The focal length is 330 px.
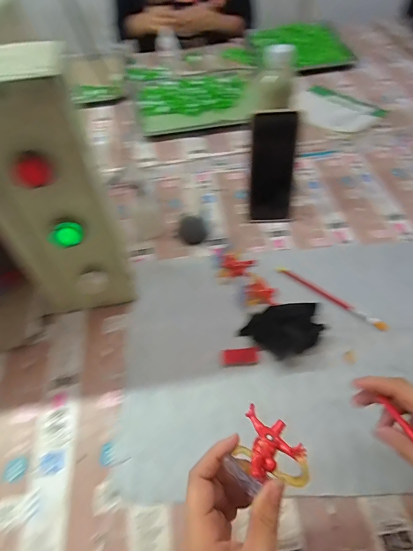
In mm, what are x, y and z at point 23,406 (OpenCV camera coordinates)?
(-204, 146, 368)

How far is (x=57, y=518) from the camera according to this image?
30.5cm

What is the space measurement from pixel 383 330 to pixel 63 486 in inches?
15.37

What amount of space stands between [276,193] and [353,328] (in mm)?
230

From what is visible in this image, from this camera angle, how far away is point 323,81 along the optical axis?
80.5 cm

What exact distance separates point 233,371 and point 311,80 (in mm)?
777

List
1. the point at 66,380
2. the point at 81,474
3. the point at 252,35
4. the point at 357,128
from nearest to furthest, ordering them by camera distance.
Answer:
the point at 81,474, the point at 66,380, the point at 357,128, the point at 252,35

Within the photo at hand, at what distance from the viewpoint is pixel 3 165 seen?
11.01 inches

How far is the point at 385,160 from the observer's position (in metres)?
0.617

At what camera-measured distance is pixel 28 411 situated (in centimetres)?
36.4

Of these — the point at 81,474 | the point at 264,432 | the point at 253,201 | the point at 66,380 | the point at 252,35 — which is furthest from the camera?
the point at 252,35

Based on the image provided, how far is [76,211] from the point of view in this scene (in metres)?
0.331

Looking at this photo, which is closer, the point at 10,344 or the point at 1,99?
the point at 1,99

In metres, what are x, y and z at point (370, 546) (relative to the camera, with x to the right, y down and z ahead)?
(0.141, 0.233, 0.283)

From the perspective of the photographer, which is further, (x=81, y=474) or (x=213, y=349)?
(x=213, y=349)

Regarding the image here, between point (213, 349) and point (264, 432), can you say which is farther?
point (213, 349)

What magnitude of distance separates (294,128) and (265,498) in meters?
0.426

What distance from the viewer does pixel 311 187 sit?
0.582m

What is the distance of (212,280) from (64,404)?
237 millimetres

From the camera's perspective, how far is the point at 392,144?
642 mm

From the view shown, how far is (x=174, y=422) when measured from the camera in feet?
1.141

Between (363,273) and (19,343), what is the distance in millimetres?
459

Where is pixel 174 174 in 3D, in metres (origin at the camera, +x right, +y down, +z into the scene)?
(-0.061, -0.192, 0.627)
